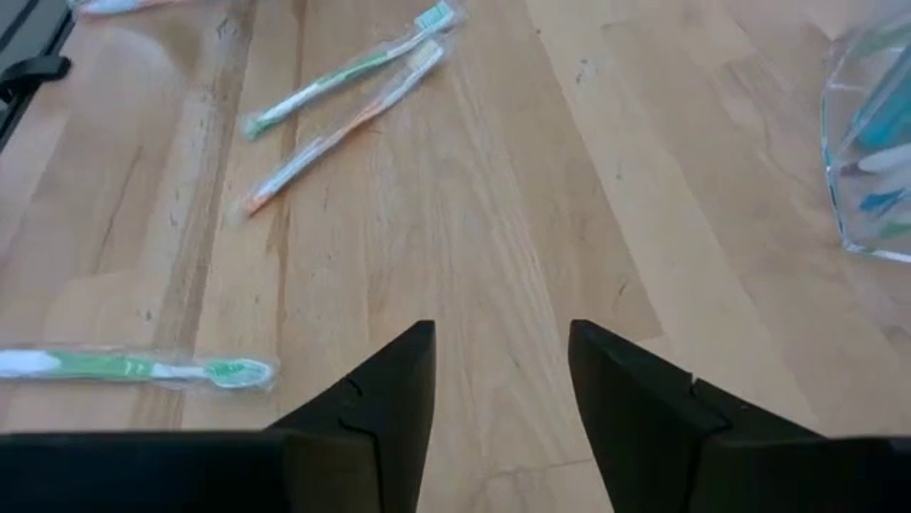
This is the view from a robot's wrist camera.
move needed by the fingertips to reach the toothbrush at <242, 372>, gripper frame
[1] right 11.3cm; up 7.1cm; forward 8.9cm
[2] left 11.3cm; up 7.1cm; forward 8.9cm
[3] right 11.3cm; down 7.1cm; forward 8.9cm
[4] left 11.3cm; down 7.1cm; forward 8.9cm
Answer: 4
